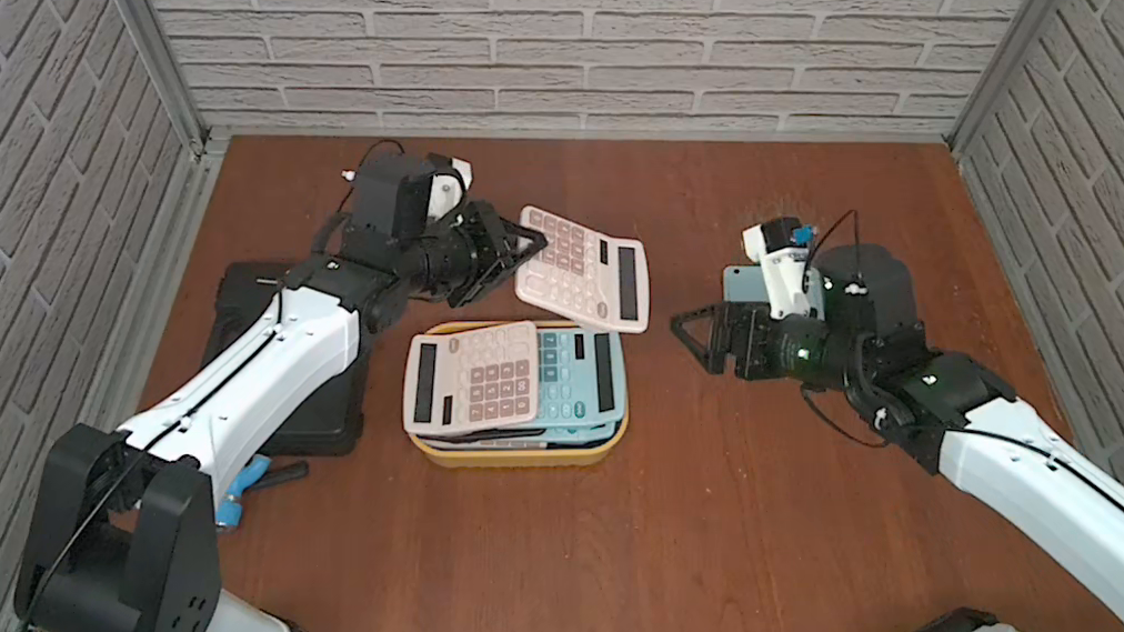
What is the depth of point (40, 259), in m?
0.89
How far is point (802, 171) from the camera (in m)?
1.19
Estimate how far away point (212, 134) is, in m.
1.26
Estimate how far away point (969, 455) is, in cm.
54.3
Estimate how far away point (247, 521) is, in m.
0.86
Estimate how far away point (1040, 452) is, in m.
0.52
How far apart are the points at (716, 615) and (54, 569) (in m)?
0.61
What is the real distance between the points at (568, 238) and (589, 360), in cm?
14.3
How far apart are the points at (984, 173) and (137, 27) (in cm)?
123.9
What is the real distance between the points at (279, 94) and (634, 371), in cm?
67.3
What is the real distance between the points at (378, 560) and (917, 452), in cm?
54.8
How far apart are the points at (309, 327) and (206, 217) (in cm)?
65.0
